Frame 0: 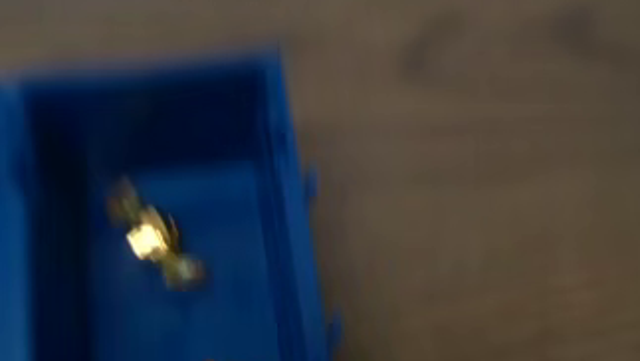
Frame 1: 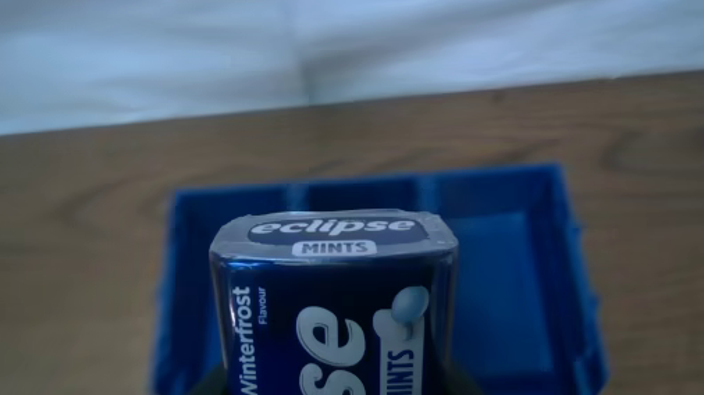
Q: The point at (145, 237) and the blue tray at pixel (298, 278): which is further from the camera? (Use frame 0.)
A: The point at (145, 237)
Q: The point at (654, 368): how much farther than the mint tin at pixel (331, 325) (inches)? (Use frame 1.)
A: 11.1in
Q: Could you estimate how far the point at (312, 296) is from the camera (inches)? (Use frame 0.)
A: 8.0in
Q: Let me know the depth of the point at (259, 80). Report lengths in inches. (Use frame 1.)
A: 17.2in
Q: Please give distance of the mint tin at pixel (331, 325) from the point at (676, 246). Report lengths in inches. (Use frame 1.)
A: 16.9in
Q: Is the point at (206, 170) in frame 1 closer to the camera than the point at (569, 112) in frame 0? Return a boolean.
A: False
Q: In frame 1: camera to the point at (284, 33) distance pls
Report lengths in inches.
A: 15.1in
